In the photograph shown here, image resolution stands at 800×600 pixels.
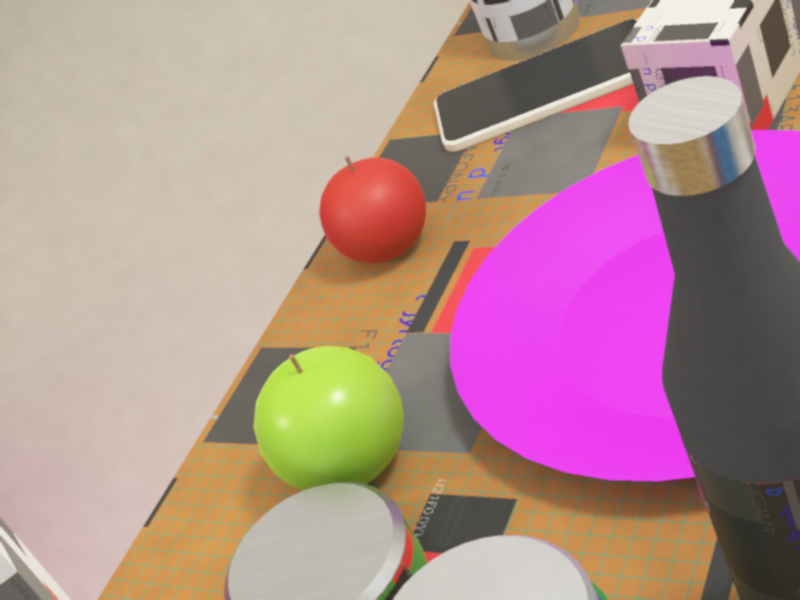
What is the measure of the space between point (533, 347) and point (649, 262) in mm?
78

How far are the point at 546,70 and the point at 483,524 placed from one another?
370mm

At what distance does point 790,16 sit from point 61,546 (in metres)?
1.65

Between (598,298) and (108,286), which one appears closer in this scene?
(598,298)

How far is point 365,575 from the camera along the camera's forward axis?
53.4 cm

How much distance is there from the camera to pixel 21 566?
0.46 metres

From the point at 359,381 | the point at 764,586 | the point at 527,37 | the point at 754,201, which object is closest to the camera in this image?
the point at 754,201

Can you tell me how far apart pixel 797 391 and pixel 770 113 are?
15.16 inches

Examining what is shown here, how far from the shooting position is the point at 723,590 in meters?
0.51

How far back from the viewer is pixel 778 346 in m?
0.37

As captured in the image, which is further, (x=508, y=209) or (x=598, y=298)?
(x=508, y=209)

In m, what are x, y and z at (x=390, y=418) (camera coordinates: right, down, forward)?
(-0.004, 0.055, 0.602)

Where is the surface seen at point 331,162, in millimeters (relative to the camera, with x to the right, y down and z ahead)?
(-142, -285, 2701)

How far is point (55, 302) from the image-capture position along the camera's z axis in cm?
269.6

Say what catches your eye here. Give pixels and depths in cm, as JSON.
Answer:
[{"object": "bottle", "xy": [729, 327], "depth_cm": 36.6}]

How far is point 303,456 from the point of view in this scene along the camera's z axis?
59.1cm

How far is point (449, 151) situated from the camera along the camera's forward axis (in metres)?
0.83

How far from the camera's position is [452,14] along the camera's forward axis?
3012 millimetres
